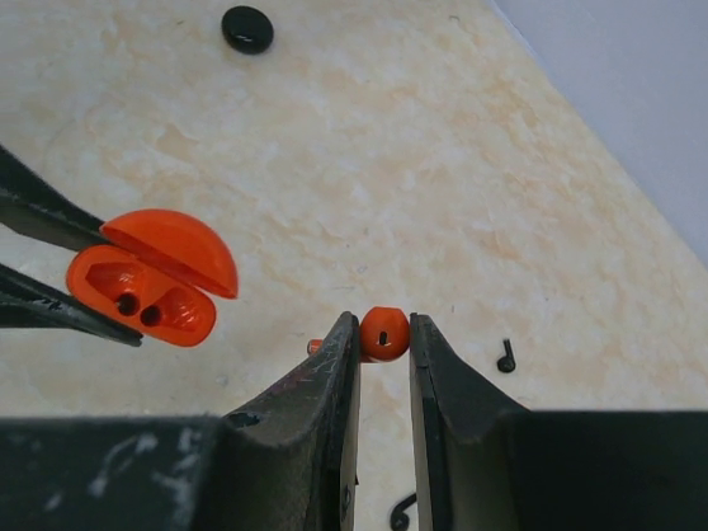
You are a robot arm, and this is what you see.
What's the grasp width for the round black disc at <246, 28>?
4.8 centimetres.
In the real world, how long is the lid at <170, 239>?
3.9 centimetres.
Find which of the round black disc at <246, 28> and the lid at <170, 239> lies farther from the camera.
The round black disc.
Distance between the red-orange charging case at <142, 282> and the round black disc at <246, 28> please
38.5 centimetres.
